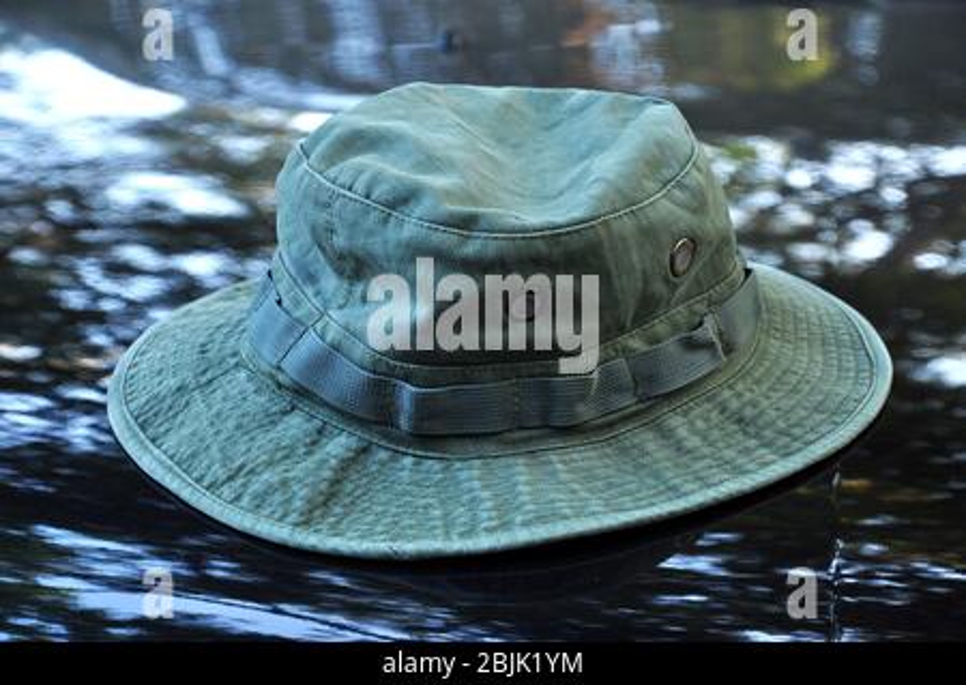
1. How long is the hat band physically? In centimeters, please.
18.7 centimetres
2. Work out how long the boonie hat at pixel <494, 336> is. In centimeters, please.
28.8 centimetres
